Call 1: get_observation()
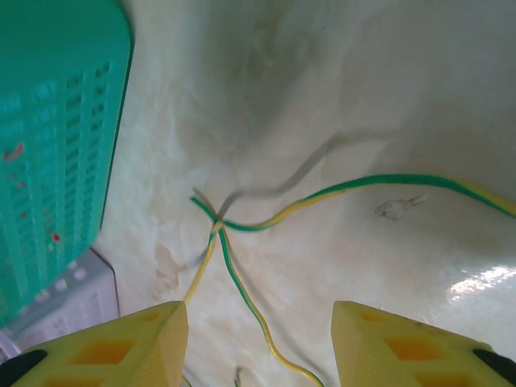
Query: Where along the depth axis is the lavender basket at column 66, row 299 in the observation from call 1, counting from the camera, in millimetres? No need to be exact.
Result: 243
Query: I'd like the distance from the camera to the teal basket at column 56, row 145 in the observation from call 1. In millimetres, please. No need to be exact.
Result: 133
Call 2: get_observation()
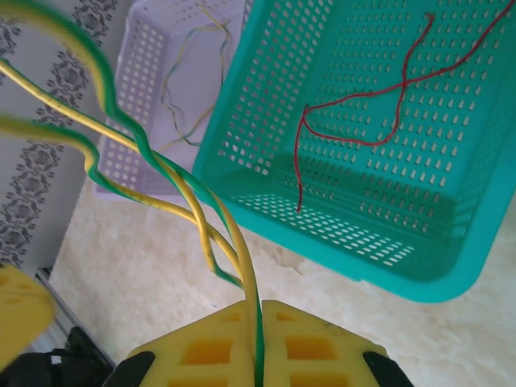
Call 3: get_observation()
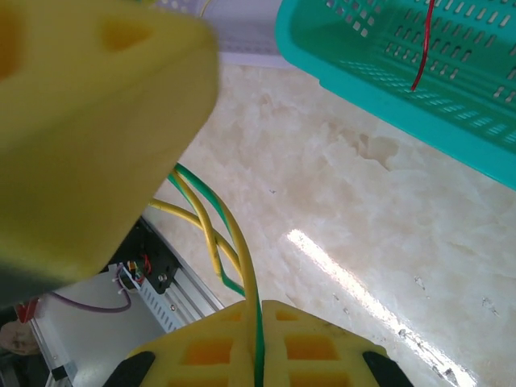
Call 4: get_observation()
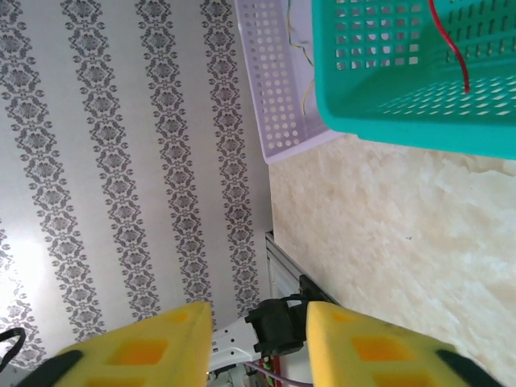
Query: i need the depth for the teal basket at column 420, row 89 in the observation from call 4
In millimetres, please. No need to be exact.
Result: 267
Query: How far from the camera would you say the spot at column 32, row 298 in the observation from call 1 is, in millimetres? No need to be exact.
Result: 213
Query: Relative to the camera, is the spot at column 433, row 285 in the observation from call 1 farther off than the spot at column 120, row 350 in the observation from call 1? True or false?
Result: true
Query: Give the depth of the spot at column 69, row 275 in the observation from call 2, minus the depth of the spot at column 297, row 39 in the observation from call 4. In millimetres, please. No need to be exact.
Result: 122
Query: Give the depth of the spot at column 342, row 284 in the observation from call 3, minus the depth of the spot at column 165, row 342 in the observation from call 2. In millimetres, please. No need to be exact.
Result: 262
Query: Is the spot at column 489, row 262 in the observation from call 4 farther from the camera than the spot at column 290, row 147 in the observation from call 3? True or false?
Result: false
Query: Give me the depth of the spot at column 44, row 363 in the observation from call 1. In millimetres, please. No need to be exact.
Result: 60
